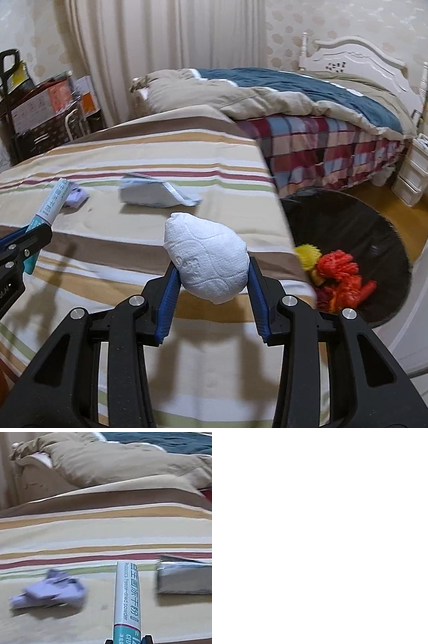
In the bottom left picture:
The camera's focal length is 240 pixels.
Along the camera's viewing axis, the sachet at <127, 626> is 109 mm out.
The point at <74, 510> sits 373 mm from the camera.
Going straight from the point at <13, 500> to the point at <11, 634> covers 1899 mm.
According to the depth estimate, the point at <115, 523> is 333 mm from the camera.
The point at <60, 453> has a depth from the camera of 758 mm.
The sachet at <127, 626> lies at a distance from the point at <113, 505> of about 280 mm.
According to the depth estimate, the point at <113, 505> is 372 mm from the camera.
